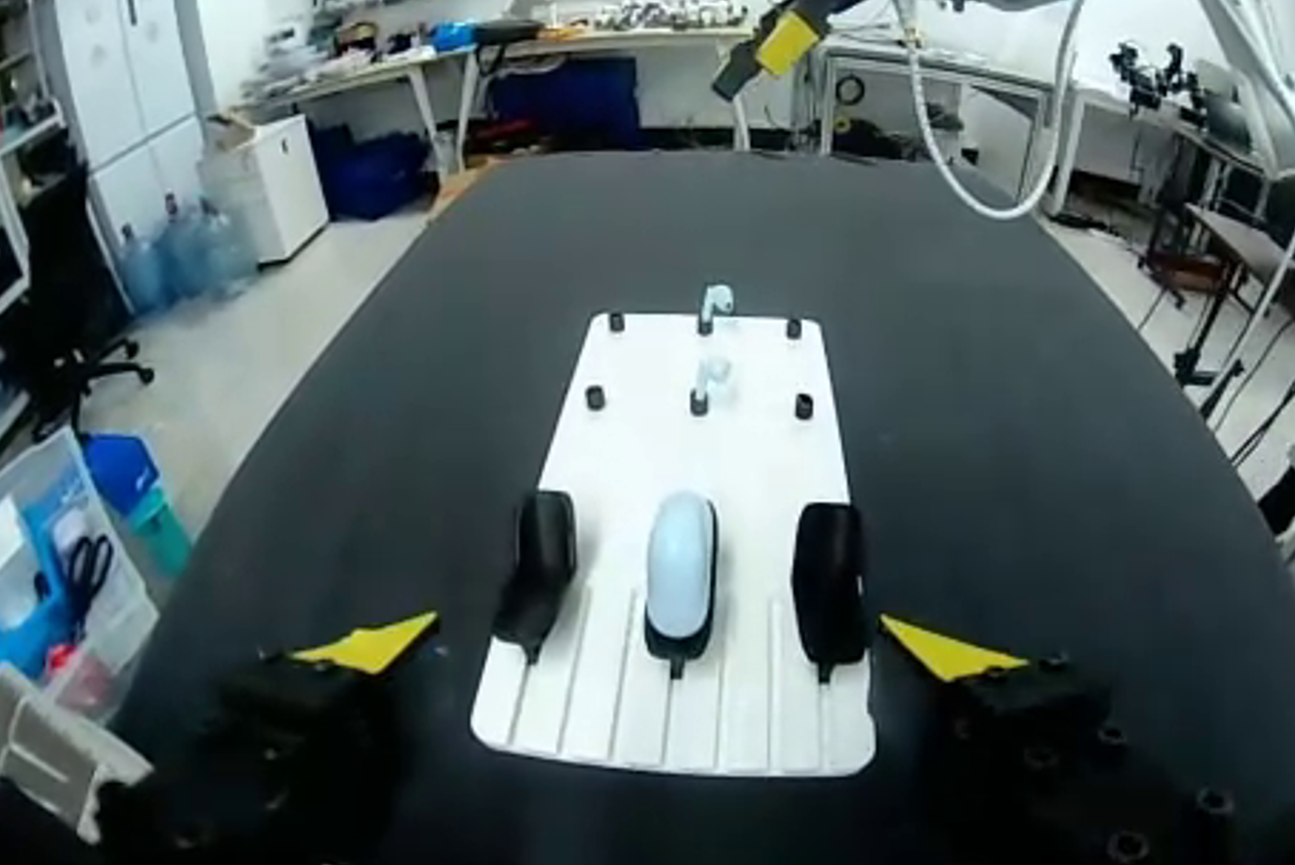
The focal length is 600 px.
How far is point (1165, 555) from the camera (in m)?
0.252
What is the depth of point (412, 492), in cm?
31.6
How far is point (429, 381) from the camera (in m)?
0.391
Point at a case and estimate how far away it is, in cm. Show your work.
Pixel: (680, 569)
Edge pixels: (645, 581), (713, 585)
Span in pixels = sqrt((713 - 645)^2 + (585 - 581)^2) = 68 px
True span: about 2.5 cm
Depth = focal length * true span / span in pixels = 600 * 2.5 / 68 = 22.1 cm
